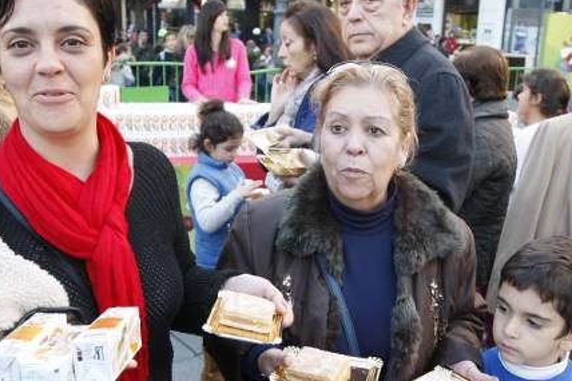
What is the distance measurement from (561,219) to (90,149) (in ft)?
7.48

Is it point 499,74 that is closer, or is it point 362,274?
point 362,274

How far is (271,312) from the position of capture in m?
1.70

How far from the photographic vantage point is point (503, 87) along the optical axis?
3831 millimetres

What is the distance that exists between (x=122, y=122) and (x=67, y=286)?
581 cm

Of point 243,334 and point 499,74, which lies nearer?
point 243,334

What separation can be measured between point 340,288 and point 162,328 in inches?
23.0

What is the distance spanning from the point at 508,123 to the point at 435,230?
6.28 ft

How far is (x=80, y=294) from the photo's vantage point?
57.4 inches

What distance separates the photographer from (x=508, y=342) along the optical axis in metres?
2.01

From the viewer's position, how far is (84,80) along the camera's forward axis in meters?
1.50

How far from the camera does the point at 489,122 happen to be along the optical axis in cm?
364

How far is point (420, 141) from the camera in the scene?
2893 mm

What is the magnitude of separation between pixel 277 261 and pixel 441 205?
1.98ft

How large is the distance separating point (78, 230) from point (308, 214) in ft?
2.55

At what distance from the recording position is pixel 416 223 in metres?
1.98

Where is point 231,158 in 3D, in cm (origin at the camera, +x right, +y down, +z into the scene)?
(-36, -21, 395)

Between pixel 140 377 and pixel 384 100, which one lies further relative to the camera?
pixel 384 100

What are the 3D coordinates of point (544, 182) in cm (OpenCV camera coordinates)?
(126, -4, 294)

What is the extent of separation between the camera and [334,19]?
13.4ft

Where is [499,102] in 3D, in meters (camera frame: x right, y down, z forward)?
(1.34, -0.55, 3.80)

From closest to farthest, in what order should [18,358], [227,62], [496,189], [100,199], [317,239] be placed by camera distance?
[18,358] < [100,199] < [317,239] < [496,189] < [227,62]

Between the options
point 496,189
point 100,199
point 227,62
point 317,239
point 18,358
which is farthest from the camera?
point 227,62
